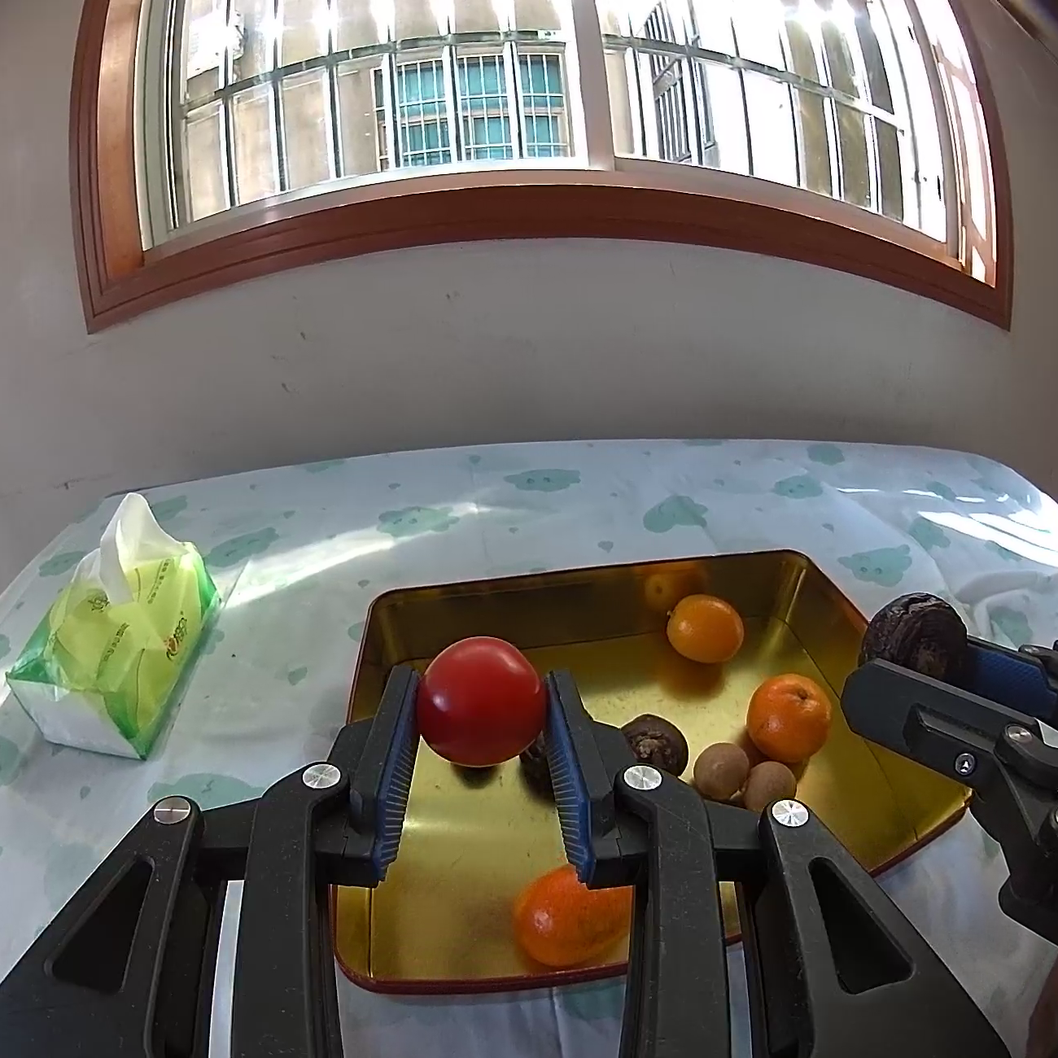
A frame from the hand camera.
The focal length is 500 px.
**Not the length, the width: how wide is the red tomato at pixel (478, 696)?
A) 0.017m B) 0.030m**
B)

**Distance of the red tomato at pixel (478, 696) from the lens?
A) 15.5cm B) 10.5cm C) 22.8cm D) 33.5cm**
B)

